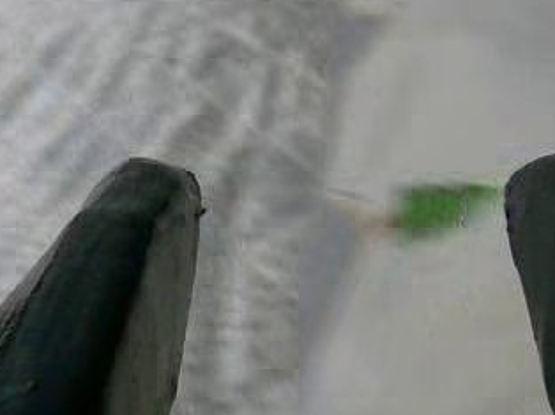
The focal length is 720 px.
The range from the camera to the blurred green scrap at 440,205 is 30.5 centimeters.
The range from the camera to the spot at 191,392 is 39.8 centimeters.
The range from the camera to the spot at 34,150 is 55.9 centimeters.
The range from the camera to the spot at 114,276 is 7.0 centimeters.
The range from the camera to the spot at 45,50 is 68.5 centimeters.
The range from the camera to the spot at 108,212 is 8.0 centimeters.
